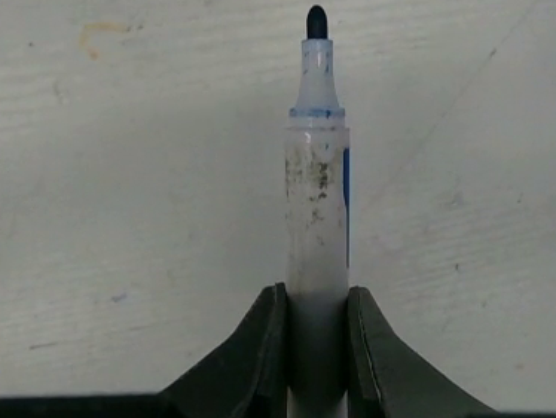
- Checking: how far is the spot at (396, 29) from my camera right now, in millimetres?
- The spot at (396, 29) appears at a camera distance of 183 mm.
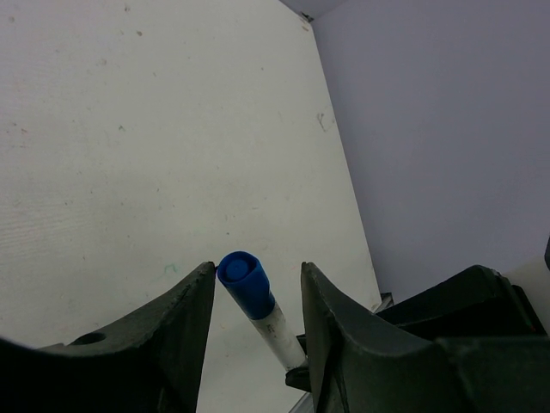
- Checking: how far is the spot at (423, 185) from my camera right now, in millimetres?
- The spot at (423, 185) appears at a camera distance of 771 mm.
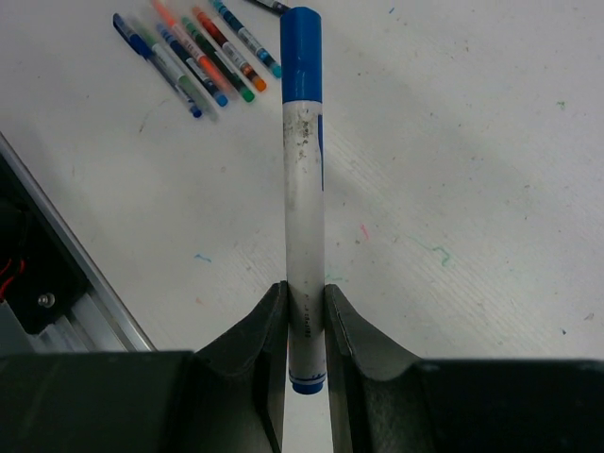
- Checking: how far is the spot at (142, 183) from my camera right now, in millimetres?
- The spot at (142, 183) appears at a camera distance of 343 mm.
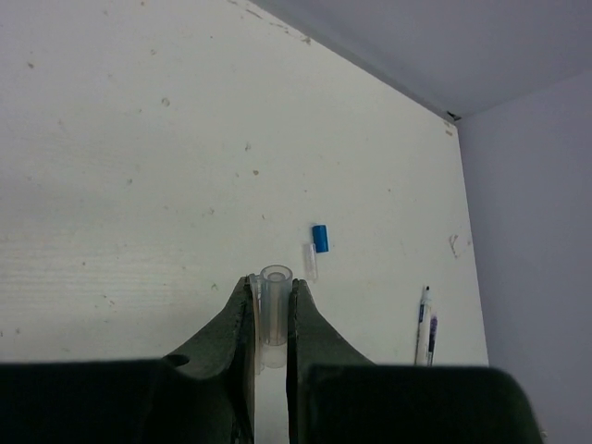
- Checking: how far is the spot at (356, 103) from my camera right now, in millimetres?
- The spot at (356, 103) appears at a camera distance of 528 mm.
